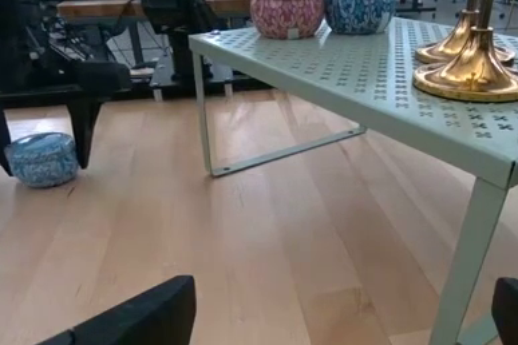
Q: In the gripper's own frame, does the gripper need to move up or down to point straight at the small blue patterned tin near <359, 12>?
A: Move the gripper up.
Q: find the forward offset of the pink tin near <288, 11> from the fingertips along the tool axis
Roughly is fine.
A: 293 mm.
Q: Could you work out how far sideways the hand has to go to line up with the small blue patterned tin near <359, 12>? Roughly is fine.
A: It's 31 mm to the right.
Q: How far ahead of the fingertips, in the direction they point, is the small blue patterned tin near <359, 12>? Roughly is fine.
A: Estimated 308 mm.
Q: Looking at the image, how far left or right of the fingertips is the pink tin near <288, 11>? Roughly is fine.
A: From here, 28 mm to the left.
